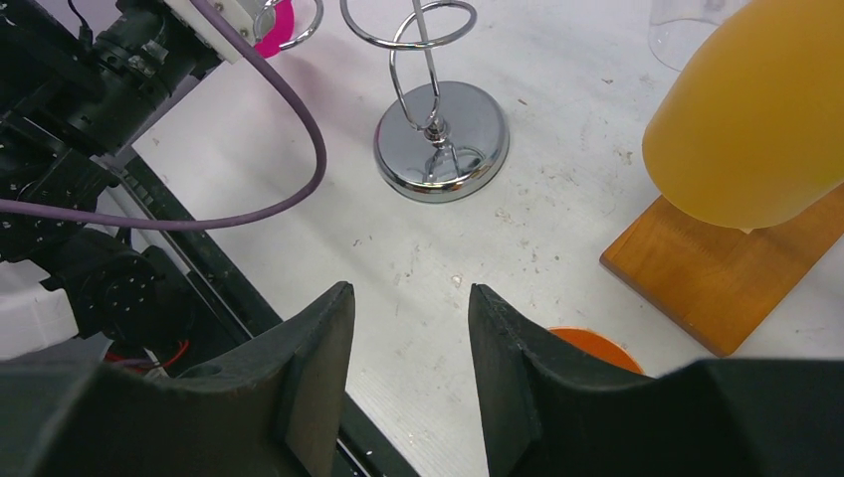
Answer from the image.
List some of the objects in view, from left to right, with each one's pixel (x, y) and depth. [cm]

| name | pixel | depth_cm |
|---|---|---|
| silver metal cup rack | [441, 141] | 45.5 |
| brown wooden board | [719, 284] | 34.4 |
| yellow cup | [749, 134] | 16.1 |

